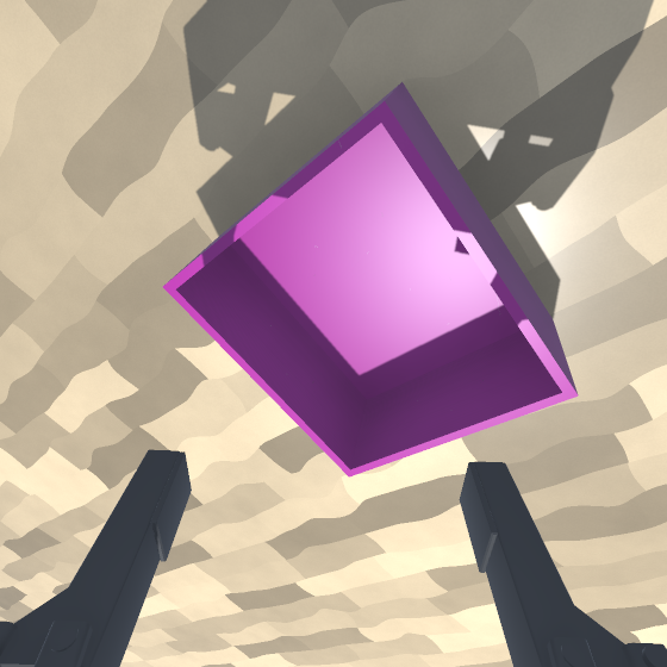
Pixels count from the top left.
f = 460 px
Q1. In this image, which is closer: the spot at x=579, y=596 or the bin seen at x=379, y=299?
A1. The bin seen at x=379, y=299.

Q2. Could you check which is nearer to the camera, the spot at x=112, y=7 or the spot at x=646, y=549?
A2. The spot at x=112, y=7.

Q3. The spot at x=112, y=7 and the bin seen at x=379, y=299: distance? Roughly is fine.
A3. 6 inches.

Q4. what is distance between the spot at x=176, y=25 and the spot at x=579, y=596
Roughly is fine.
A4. 15 inches.

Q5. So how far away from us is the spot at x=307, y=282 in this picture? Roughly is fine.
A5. 8 inches.

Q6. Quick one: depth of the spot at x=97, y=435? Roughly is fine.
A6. 13 inches.

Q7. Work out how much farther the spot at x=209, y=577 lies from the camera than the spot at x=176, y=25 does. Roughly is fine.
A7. 9 inches.

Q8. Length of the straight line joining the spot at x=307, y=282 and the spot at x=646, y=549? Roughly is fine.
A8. 10 inches.

